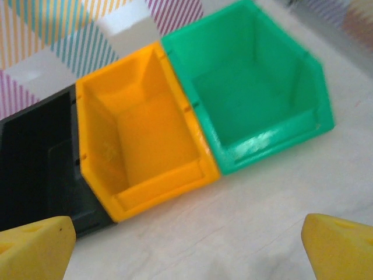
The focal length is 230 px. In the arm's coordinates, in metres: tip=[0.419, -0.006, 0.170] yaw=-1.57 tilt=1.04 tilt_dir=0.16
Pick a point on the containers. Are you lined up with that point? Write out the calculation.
Containers: at (157, 193)
Where the gripper would land, going straight down: (231, 258)
Gap right in the image ≈ -0.063 m
Gap up in the image ≈ 0.059 m
Image right, in the arm's axes = (cos(yaw), sin(yaw)) = (cos(-1.57), sin(-1.57)) = (0.001, -1.000)
Image up, in the arm's axes = (-sin(yaw), cos(yaw)) = (1.000, 0.001)
Move = gap right × image right + gap up × image up = -0.063 × (0.001, -1.000) + 0.059 × (1.000, 0.001) = (0.059, 0.063) m
Goal = tip + move = (0.419, -0.006) + (0.059, 0.063) = (0.478, 0.057) m
Length of the move = √(0.059² + 0.063²) = 0.086 m
Lined up (within 0.02 m)? 0.086 ≥ 0.02, so no
